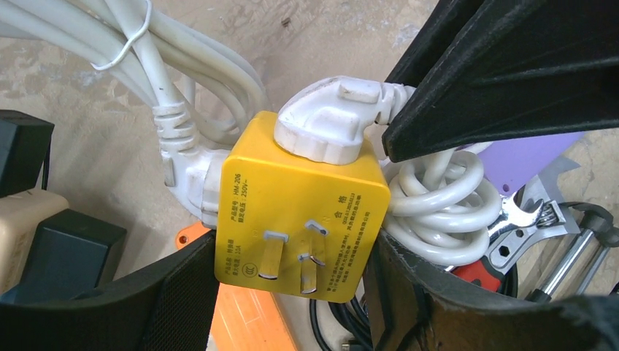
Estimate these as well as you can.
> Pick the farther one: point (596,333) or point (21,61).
Point (21,61)
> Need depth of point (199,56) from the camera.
124 millimetres
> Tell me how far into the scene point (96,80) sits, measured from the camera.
267 millimetres
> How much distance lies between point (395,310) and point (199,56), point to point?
120 millimetres
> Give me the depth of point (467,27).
94 millimetres
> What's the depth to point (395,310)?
107 millimetres
